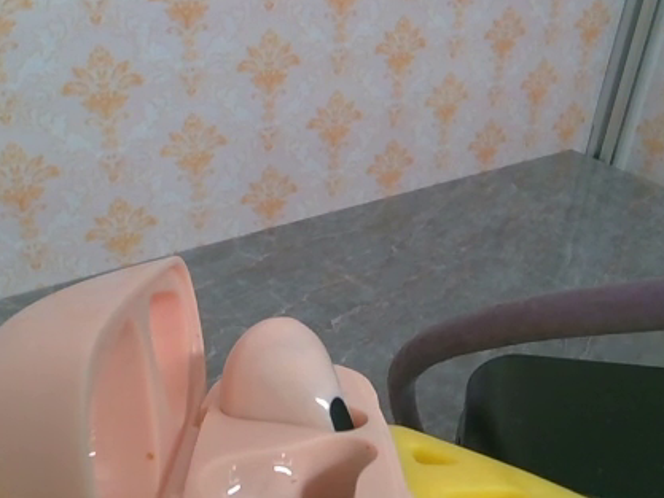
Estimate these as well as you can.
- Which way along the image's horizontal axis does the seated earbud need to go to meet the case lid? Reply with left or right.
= left
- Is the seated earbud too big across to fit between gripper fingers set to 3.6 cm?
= No.
